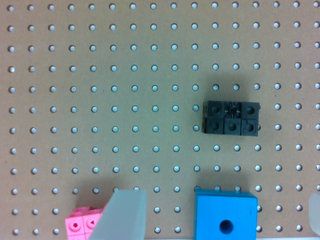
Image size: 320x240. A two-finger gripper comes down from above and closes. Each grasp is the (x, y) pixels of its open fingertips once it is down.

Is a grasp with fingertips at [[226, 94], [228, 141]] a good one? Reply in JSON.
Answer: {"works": true}

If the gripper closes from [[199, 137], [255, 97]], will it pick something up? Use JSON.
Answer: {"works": true}

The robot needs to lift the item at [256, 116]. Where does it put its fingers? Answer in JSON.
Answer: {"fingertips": [[226, 142], [228, 93]]}

